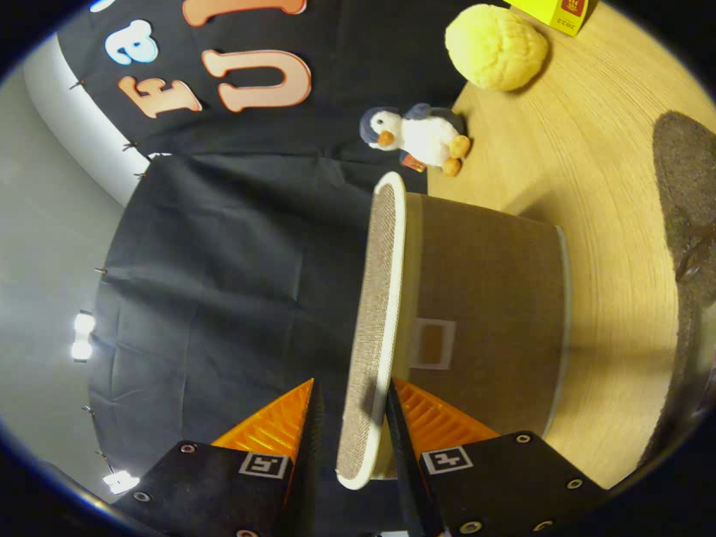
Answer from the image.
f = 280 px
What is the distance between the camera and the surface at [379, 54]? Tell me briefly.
48.0 cm.
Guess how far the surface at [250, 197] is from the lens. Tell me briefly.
About 101.0 cm.
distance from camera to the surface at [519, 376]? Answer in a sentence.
I'd estimate 17.8 cm.
